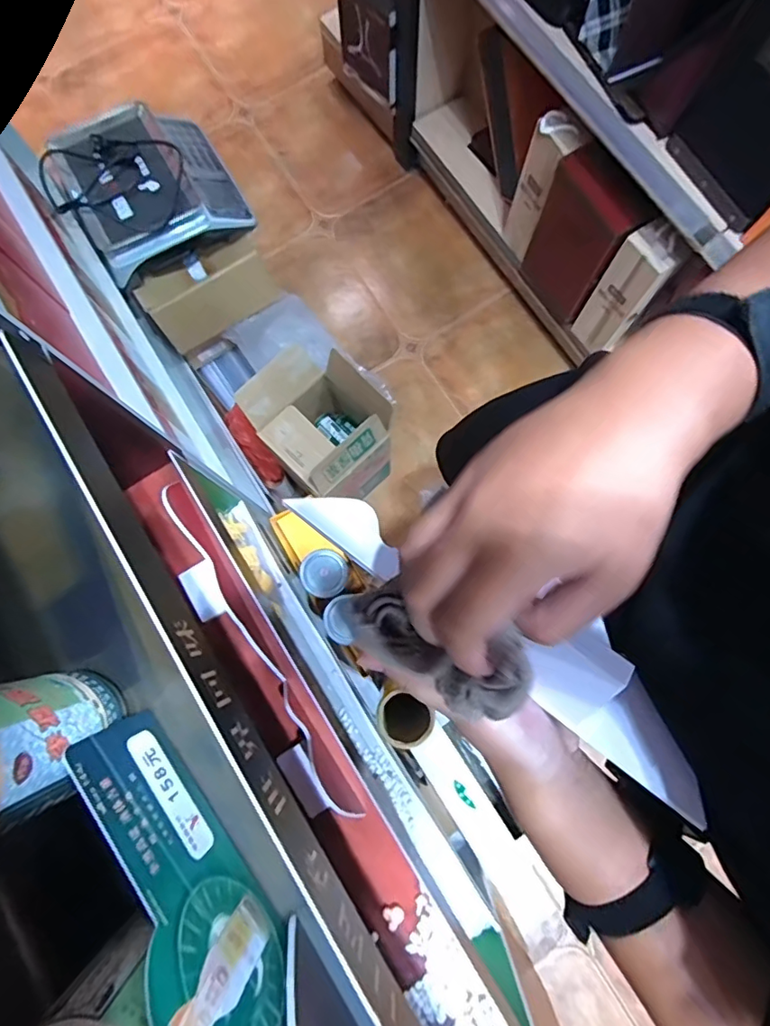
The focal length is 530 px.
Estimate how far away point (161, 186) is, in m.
1.139
